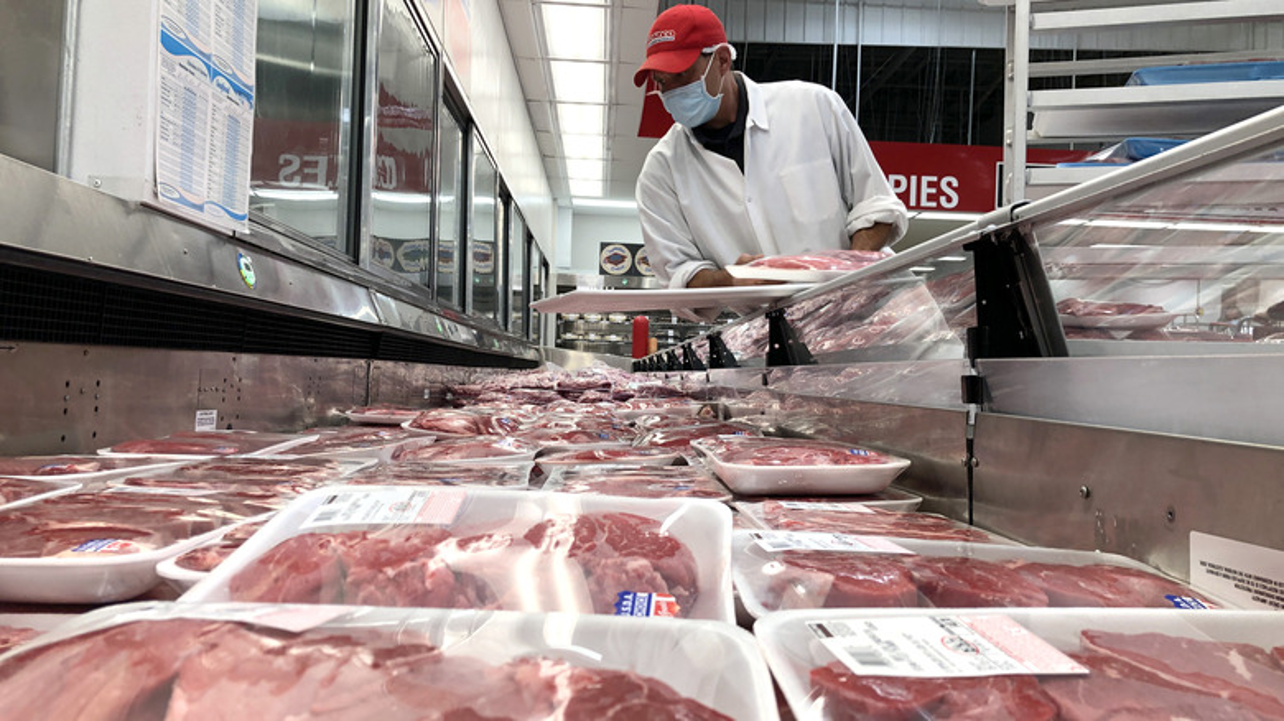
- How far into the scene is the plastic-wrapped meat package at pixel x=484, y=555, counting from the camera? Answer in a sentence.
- The photo places the plastic-wrapped meat package at pixel x=484, y=555 at a depth of 49.0 cm.
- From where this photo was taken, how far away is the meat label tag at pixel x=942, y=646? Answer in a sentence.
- The distance from the camera to the meat label tag at pixel x=942, y=646 is 39.6 cm.
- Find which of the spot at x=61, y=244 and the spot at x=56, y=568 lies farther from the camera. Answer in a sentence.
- Ranking the spot at x=61, y=244 and the spot at x=56, y=568 by depth, the farther comes out as the spot at x=61, y=244.
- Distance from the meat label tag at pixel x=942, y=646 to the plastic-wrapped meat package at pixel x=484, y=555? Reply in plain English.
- Straight-line distance, the plastic-wrapped meat package at pixel x=484, y=555 to the meat label tag at pixel x=942, y=646: 25.4 cm.
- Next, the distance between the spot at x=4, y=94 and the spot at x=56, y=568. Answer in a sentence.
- The direct distance between the spot at x=4, y=94 and the spot at x=56, y=568 works out to 50.2 cm.
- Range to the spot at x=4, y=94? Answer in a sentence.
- The distance from the camera to the spot at x=4, y=94 is 72.8 cm.
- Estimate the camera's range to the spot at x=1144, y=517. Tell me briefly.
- The depth of the spot at x=1144, y=517 is 50.5 cm.
